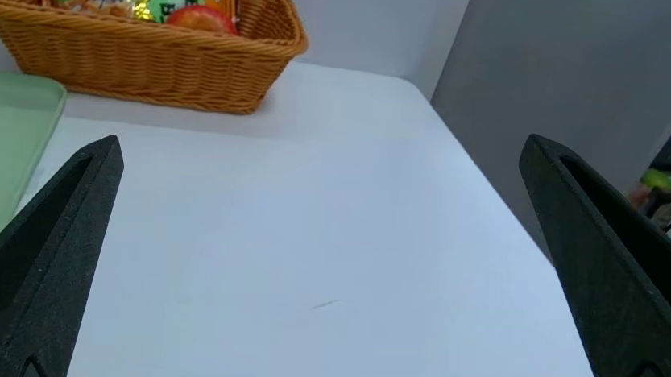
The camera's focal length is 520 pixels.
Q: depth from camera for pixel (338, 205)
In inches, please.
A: Roughly 16.8 in.
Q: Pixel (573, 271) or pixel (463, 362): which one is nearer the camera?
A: Pixel (573, 271), by the look of it.
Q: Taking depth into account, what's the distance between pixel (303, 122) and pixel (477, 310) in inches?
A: I'd say 10.1 in.
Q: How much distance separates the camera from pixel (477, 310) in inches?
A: 14.4 in, roughly.
